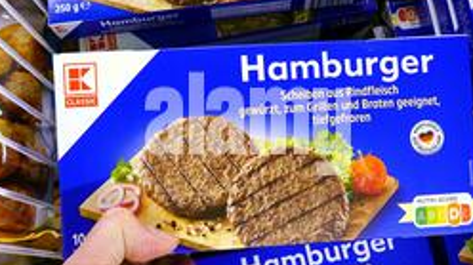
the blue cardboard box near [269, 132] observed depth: 543 mm
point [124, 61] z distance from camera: 548 mm
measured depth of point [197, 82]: 547 mm
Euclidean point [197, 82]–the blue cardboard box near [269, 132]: 44 mm
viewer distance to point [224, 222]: 546 mm
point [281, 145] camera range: 543 mm
